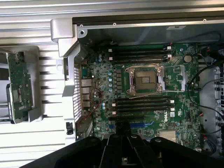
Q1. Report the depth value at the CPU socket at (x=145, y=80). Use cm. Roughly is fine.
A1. Estimated at 36 centimetres.

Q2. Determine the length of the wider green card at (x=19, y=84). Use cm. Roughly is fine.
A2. Roughly 16 centimetres at its longest.

